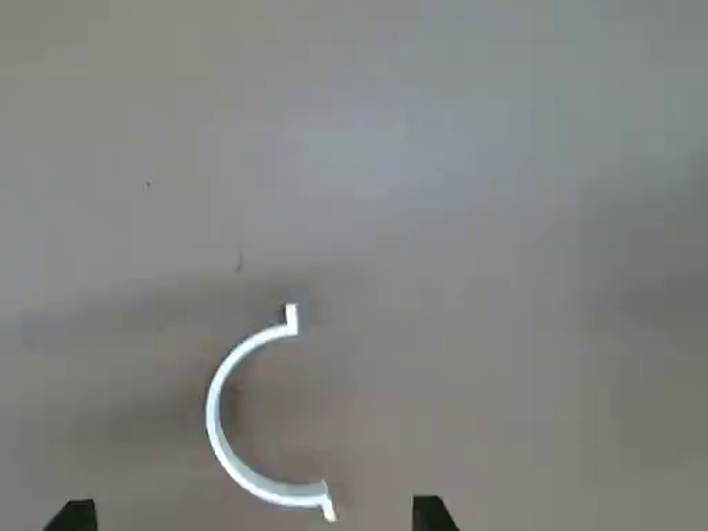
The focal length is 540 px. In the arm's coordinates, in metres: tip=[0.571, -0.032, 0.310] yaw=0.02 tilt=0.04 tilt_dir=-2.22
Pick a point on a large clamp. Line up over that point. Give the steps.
Large clamp: pixel (214, 414)
Going straight down, the gripper lands at: (289, 324)
Gap right in the image ≈ -0.065 m
Gap up in the image ≈ -0.078 m
Image right, in the arm's axes = (cos(yaw), sin(yaw)) = (cos(0.02), sin(0.02)) = (1.000, 0.020)
Image up, in the arm's axes = (-sin(yaw), cos(yaw)) = (-0.020, 1.000)
Move = gap right × image right + gap up × image up = -0.065 × (1.000, 0.020) + (-0.078) × (-0.020, 1.000) = (-0.063, -0.079) m
New position = tip + move = (0.571, -0.032) + (-0.063, -0.079) = (0.508, -0.111) m
Length of the move = √((-0.063)² + (-0.079)²) = 0.101 m
Already lined up (within 0.02 m)? 0.101 ≥ 0.02, so no
